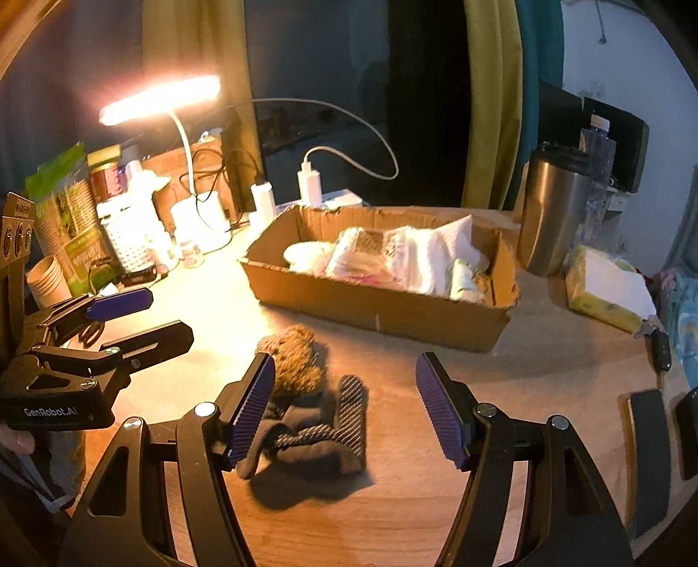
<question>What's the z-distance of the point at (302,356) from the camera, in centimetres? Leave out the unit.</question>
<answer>20.9</answer>
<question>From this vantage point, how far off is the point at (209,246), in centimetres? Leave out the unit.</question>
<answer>39.6</answer>
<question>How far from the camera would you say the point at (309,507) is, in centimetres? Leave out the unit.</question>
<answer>13.7</answer>
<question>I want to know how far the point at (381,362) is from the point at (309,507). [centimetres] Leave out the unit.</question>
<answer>13.9</answer>
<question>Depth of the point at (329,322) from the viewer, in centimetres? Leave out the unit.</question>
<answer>27.1</answer>
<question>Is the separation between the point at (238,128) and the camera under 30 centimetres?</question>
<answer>no</answer>
